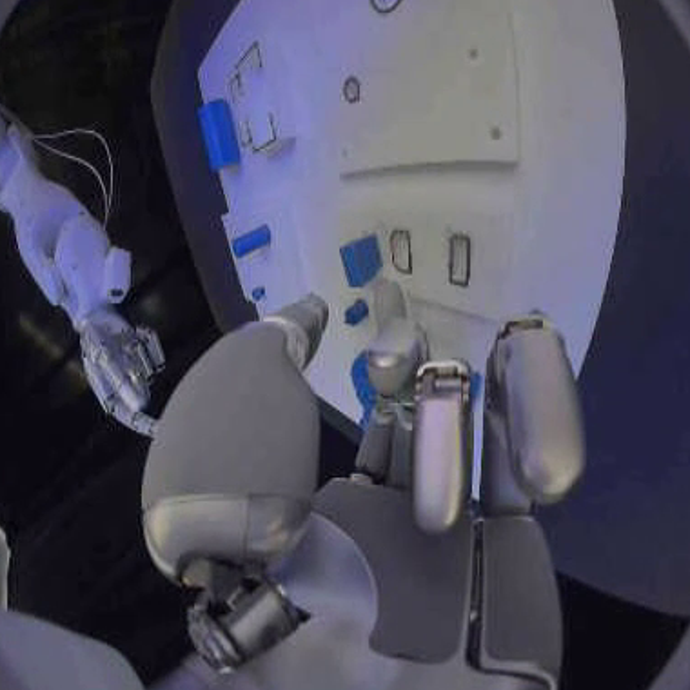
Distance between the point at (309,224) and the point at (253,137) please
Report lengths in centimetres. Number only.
7.9
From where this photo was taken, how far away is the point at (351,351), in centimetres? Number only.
24.6
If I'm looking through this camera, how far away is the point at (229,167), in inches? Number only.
9.4
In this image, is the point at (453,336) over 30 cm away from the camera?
No
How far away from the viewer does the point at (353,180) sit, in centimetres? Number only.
15.4
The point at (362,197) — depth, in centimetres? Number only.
15.5
